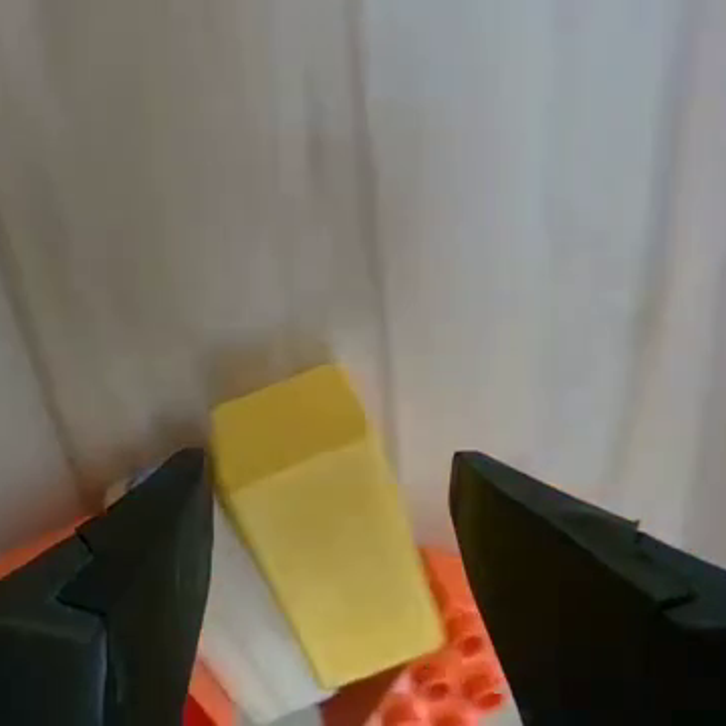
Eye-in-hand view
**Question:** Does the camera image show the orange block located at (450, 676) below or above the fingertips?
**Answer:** The orange block located at (450, 676) appears below the fingertips in the camera image.

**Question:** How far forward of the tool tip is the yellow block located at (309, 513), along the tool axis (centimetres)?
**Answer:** 1.1 centimetres along the approach axis.

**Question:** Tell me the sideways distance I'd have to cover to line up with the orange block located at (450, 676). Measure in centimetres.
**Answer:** Should be 3.3 centimetres to the right.

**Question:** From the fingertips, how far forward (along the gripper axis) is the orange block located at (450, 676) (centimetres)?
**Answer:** 3.2 centimetres.

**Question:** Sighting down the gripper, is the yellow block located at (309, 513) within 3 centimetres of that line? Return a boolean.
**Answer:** true

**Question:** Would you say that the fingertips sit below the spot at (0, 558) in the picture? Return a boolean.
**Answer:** False.

